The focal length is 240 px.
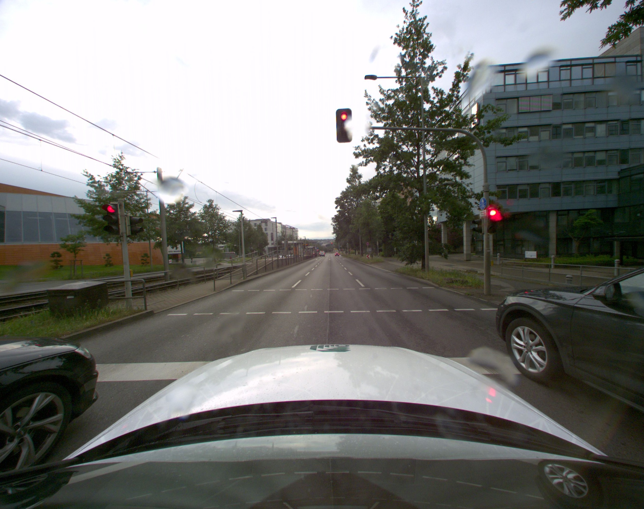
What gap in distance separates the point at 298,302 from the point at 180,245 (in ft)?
137

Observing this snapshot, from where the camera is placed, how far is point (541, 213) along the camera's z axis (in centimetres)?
3335

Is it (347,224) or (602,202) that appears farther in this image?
(347,224)

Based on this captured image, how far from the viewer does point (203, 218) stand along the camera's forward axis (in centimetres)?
5095

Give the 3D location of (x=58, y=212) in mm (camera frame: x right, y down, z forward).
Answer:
(-41216, -6105, 36985)

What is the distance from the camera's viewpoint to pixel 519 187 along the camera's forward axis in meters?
29.0

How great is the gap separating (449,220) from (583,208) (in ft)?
89.9

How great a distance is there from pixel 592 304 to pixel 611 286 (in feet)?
0.90

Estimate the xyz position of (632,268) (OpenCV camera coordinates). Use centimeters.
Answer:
(261, 13, 206)

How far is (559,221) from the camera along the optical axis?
29.4m

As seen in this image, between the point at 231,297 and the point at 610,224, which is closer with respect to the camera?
the point at 231,297

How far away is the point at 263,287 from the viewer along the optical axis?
37.4ft

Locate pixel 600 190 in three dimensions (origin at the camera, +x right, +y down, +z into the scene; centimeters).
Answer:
(3783, -852, 3323)

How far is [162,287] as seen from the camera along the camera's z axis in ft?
40.0

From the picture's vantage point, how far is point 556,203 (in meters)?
28.9

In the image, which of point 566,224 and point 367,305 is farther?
point 566,224

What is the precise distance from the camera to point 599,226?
29.3 m

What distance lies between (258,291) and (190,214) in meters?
39.8

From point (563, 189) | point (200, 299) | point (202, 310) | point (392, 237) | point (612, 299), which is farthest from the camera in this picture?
point (392, 237)

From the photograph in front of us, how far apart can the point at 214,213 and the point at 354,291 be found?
51016 mm

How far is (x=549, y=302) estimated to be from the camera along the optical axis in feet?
8.79

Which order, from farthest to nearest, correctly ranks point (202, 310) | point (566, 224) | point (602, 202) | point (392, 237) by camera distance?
point (392, 237)
point (602, 202)
point (566, 224)
point (202, 310)

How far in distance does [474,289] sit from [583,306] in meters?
8.21
